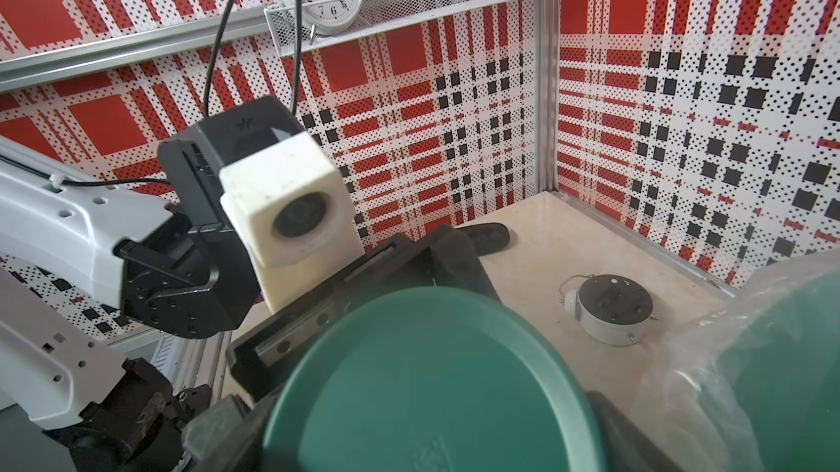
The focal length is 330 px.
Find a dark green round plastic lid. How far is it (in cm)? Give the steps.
Pixel: (432, 431)
Edges: (274, 412), (590, 412)
Size in the image = 590 - 274 = 316 px
Physical size ≈ 7.8 cm
Distance from the camera = focal length × physical size / size in the image = 330 × 7.8 / 316 = 8.1 cm
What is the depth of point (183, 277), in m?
0.217
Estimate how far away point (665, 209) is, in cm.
58.4
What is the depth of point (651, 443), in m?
0.074
